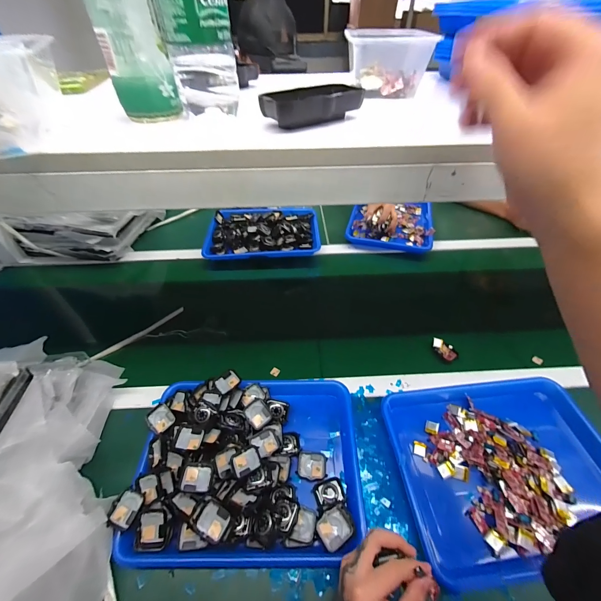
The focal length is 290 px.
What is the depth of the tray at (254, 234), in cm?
86.3
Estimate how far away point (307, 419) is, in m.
0.41
